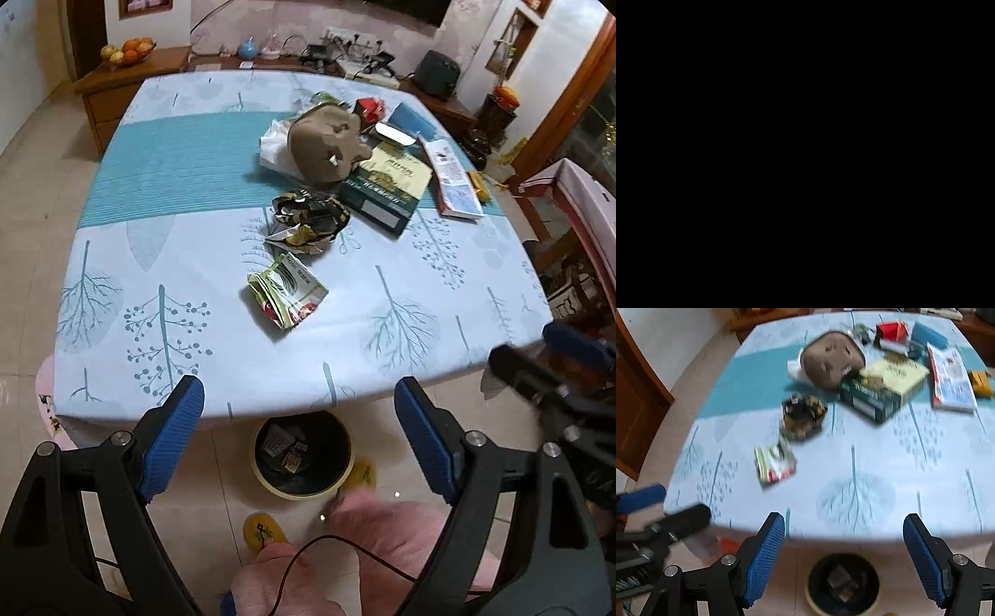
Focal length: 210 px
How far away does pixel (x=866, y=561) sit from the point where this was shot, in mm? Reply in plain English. It's 583 mm away.
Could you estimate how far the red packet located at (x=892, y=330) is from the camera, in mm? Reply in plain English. Close to 383 mm.
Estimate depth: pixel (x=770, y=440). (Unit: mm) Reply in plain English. The depth is 343 mm.
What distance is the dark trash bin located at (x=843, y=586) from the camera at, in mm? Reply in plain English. It's 734 mm away.
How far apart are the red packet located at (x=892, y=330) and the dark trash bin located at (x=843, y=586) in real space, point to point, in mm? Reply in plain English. ~866 mm
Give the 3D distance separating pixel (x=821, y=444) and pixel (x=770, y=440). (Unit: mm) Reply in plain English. Around 87 mm, point to point.
